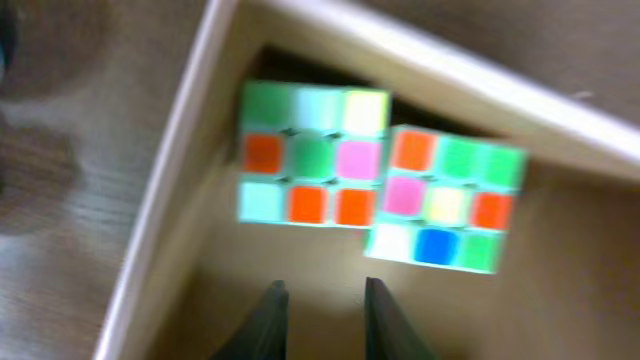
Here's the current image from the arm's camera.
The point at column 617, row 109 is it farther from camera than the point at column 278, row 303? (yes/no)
Yes.

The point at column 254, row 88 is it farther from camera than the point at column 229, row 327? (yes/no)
No.

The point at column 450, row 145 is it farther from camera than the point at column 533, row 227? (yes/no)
No.

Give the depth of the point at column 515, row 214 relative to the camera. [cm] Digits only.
20.0

